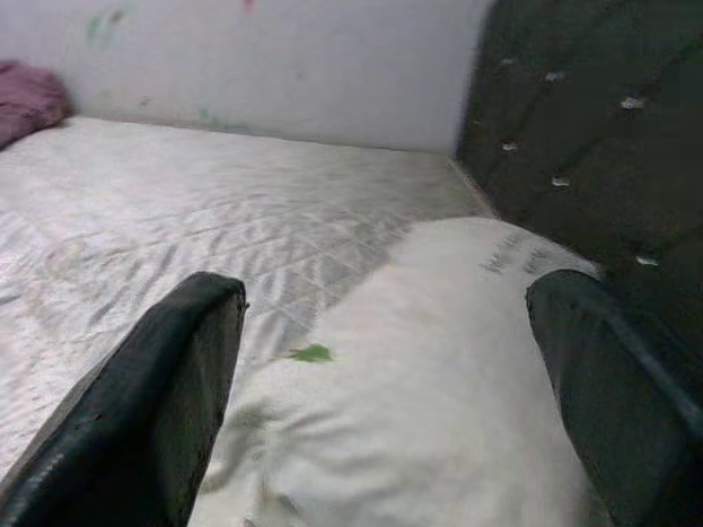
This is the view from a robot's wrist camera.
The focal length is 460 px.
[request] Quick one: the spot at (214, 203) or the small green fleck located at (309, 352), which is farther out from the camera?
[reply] The spot at (214, 203)
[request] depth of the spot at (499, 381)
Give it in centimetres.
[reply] 43.0 cm
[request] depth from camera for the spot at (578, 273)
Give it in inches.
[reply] 3.7 in
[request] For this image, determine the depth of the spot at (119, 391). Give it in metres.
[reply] 0.060 m
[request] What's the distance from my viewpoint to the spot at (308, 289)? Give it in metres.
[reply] 0.784 m
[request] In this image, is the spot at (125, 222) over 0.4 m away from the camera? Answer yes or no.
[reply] Yes
